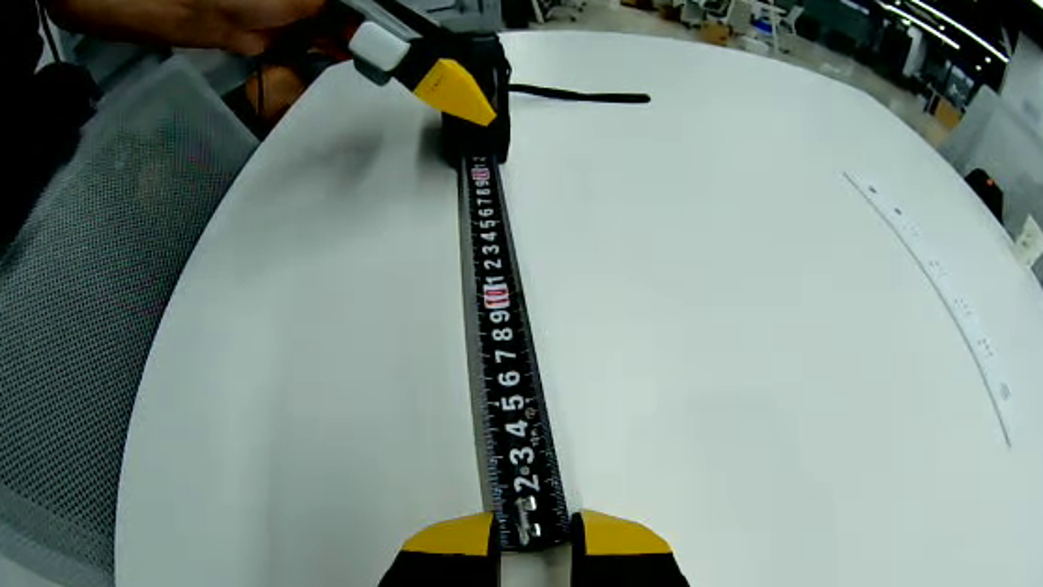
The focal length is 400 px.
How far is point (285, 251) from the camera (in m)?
0.206
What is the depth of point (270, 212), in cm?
23.2
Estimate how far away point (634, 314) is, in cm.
18.1
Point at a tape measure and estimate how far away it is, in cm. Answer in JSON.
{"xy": [529, 511], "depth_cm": 11.2}
